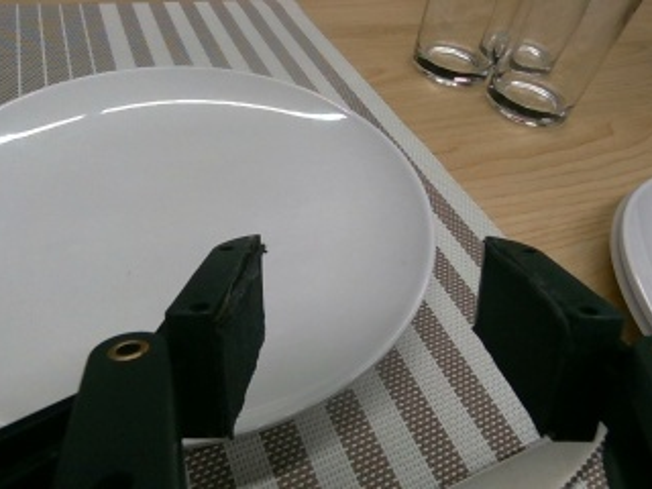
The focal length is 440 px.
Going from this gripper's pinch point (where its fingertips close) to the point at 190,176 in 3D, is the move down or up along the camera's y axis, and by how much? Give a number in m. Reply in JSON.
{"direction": "up", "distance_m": 0.039}

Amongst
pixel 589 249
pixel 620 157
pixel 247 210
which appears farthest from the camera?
pixel 620 157

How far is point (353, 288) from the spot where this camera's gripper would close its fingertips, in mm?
59

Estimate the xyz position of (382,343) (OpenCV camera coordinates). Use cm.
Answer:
(1.8, 3.2, 14.5)

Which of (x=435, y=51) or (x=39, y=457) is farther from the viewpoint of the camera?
(x=435, y=51)

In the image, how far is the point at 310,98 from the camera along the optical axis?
0.789 feet

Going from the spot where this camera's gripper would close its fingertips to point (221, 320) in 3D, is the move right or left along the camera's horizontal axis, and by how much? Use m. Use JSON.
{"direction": "left", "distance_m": 0.027}

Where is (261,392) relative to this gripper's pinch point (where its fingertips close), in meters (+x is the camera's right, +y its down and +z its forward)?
(-0.030, 0.037, 0.019)

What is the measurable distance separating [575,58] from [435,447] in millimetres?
232

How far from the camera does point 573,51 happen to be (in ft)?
0.820

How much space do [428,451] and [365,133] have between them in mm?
150

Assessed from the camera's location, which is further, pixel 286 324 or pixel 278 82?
pixel 278 82

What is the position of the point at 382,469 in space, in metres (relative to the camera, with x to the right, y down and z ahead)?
(0.017, 0.070, 0.136)

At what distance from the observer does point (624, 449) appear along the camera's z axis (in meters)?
0.063

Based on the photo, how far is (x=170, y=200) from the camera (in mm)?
193

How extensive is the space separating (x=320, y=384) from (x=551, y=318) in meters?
0.078

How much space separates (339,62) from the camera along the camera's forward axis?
12.25 inches

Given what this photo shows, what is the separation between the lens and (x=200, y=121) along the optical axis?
0.756ft

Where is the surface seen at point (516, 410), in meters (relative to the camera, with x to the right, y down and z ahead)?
(0.067, 0.059, 0.154)

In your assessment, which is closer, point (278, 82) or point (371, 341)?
point (371, 341)

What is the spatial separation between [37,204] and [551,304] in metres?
0.190

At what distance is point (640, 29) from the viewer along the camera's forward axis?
0.453 meters

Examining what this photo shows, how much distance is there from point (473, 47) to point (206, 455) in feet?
0.940

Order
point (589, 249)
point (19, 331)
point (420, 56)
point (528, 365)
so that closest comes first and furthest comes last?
point (528, 365) → point (19, 331) → point (589, 249) → point (420, 56)

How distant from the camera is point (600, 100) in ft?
1.080

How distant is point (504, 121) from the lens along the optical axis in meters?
0.288

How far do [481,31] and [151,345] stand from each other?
29.6cm
